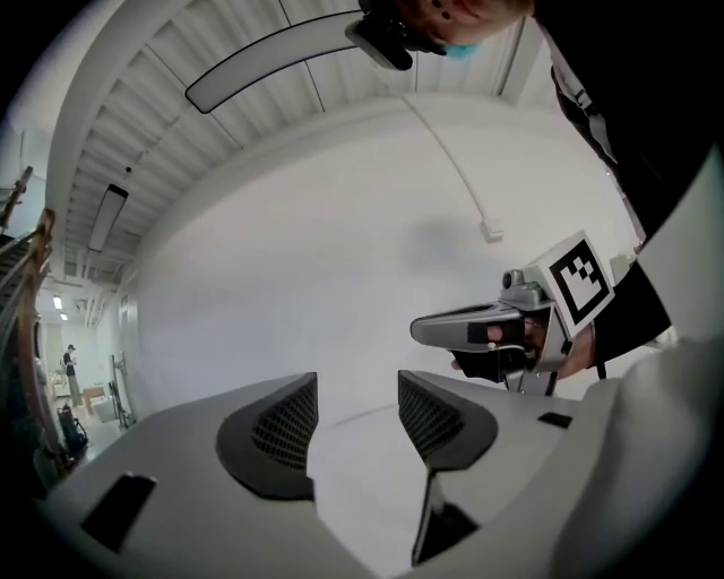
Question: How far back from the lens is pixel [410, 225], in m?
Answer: 0.661 metres

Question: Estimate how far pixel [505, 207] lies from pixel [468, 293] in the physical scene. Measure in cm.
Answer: 46.3 centimetres

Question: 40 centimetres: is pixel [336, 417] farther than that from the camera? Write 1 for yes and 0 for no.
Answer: 1

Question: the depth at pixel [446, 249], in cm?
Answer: 62.5 centimetres

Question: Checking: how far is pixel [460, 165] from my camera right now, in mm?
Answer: 654 millimetres

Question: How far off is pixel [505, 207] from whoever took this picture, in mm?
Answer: 598 millimetres

